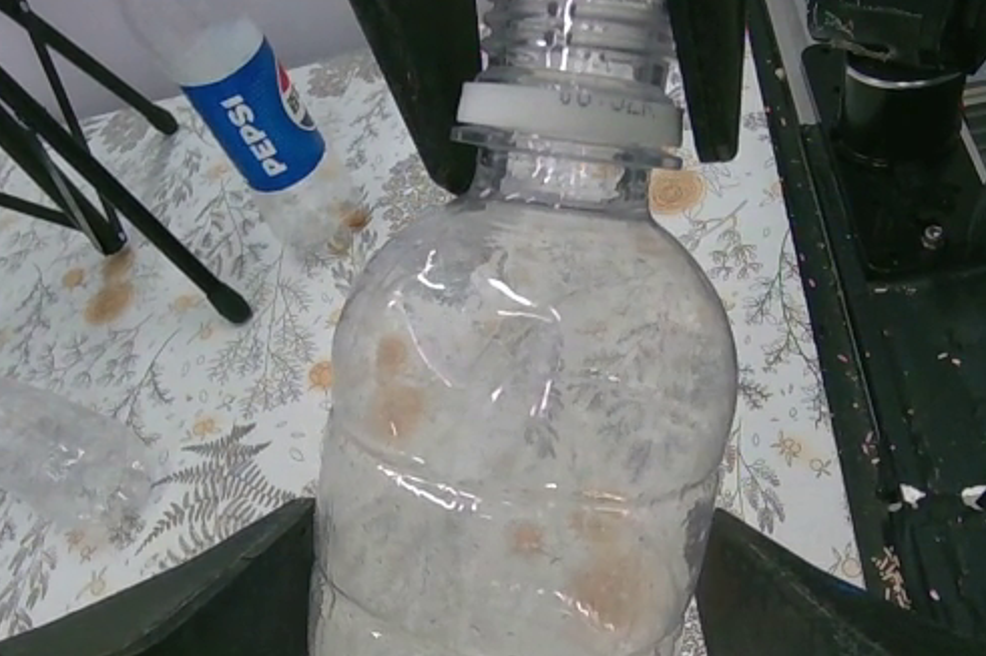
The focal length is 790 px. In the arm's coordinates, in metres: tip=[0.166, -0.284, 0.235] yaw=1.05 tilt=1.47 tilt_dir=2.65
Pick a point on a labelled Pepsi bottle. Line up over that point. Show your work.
Labelled Pepsi bottle: pixel (181, 9)
Going straight down, the gripper lands at: (509, 521)
Offset right in the picture ≈ -0.181 m
Offset up in the picture ≈ 0.321 m
Picture right, in the arm's axes = (cos(yaw), sin(yaw)) = (cos(1.05), sin(1.05)) = (0.498, 0.867)
Picture up, in the arm's axes = (-sin(yaw), cos(yaw)) = (-0.867, 0.498)
Move = offset right × picture right + offset up × picture up = -0.181 × (0.498, 0.867) + 0.321 × (-0.867, 0.498) = (-0.368, 0.003) m
Target = tip + move = (0.166, -0.284) + (-0.368, 0.003) = (-0.202, -0.281) m
Distance to move = √((-0.368)² + 0.003²) = 0.368 m
Lined up already (within 0.02 m)? 0.368 ≥ 0.02, so no
